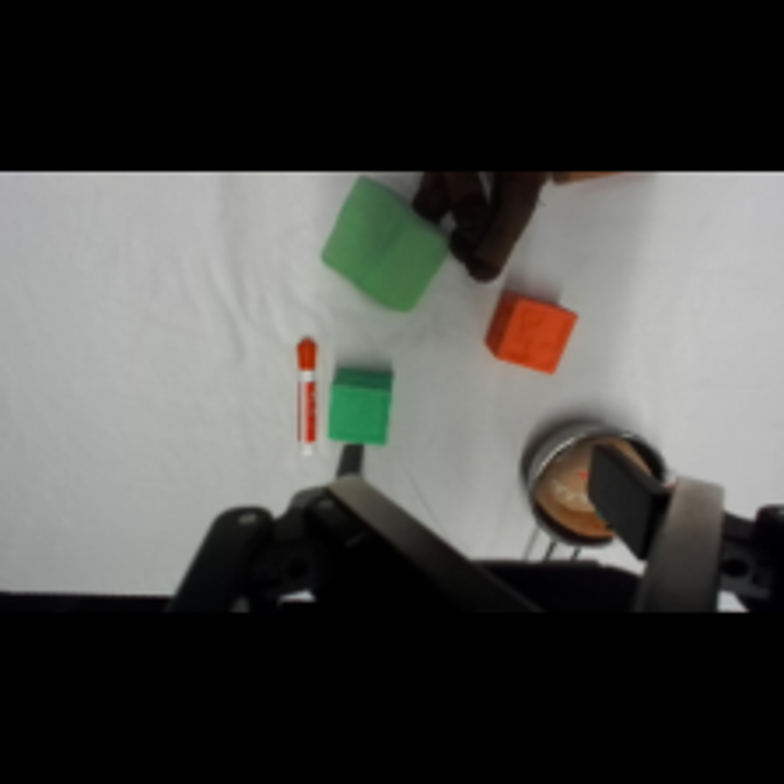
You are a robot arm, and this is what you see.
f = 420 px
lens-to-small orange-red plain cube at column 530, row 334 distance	36 centimetres.
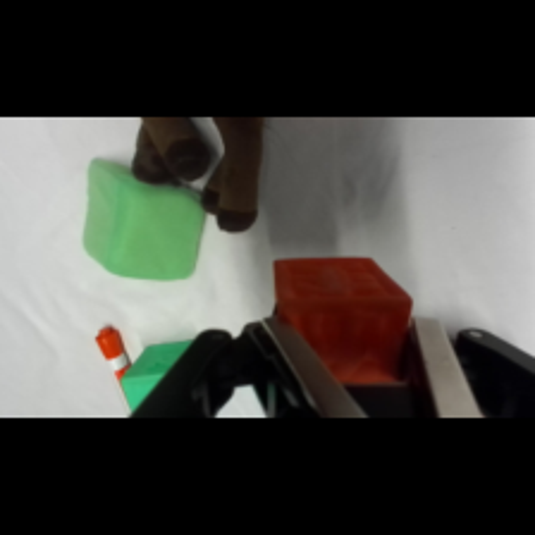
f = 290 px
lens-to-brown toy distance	18 centimetres.
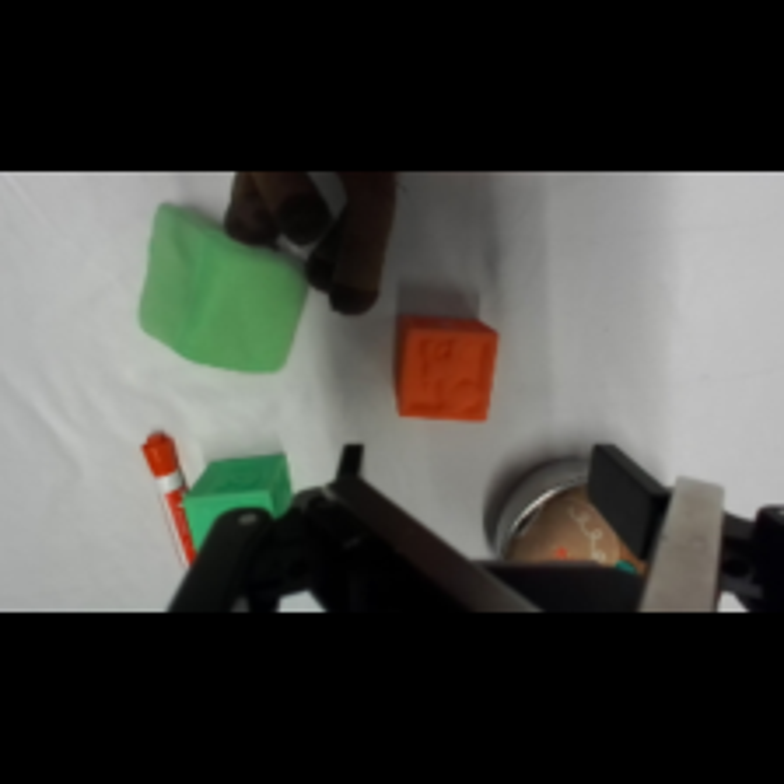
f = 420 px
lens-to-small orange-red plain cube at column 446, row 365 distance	25 centimetres.
